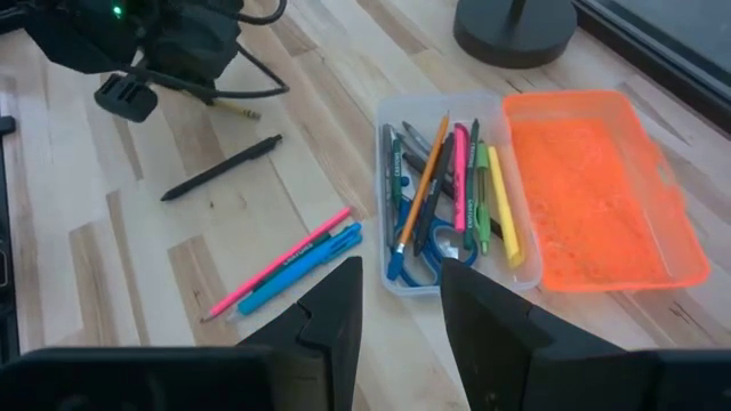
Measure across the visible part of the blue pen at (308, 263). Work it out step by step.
Real size ≈ 13.0 cm
Edge pixels: (238, 309), (360, 230)
Apparent size = √((360 − 238)² + (309 − 230)²) = 145 px
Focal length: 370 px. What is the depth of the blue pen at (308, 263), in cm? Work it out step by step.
Depth = focal length × real size / apparent size = 370 × 13.0 / 145 = 33.2 cm
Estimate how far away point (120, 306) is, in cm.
34.2
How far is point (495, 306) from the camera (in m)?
0.07
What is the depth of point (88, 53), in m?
0.27
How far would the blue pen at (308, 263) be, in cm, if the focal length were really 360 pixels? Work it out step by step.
Depth = focal length × real size / apparent size = 360 × 13.0 / 145 = 32.3 cm
